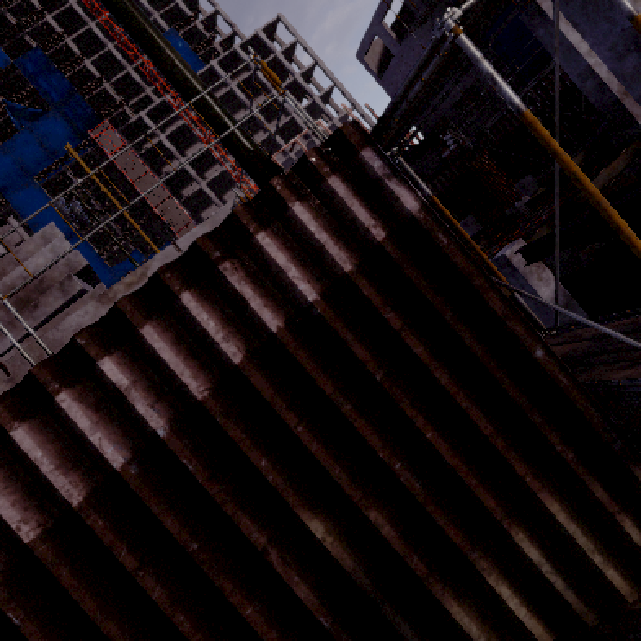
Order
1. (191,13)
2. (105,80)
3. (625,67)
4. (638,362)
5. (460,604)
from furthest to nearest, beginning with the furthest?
(191,13), (105,80), (625,67), (638,362), (460,604)

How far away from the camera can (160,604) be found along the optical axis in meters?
4.54

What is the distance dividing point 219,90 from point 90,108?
17784mm

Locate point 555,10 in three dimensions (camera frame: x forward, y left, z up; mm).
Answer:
(5600, -2264, 3027)

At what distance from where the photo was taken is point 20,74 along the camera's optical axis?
6746cm

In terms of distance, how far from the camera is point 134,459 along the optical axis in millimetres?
4756

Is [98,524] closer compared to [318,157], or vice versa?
[98,524]

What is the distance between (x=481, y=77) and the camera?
36.8 meters

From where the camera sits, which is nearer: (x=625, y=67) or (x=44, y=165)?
(x=625, y=67)

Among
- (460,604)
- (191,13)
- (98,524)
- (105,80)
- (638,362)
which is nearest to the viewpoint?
(98,524)

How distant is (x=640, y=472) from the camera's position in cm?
596

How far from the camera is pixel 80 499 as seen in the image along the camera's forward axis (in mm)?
4518

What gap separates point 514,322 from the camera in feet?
19.3

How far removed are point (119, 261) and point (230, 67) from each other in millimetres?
32096

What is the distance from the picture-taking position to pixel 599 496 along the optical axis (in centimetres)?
580

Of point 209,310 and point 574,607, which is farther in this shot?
point 574,607

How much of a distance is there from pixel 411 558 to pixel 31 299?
21.1 feet

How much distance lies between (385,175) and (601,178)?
9.95 meters

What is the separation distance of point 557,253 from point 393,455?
165 inches

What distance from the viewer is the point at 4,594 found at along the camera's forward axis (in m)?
4.23

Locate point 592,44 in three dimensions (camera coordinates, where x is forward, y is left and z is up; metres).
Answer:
(7.92, -3.71, 3.79)

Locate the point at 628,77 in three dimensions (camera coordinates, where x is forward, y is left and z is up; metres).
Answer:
(7.86, -4.16, 3.30)

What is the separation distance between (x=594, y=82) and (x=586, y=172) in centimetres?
264
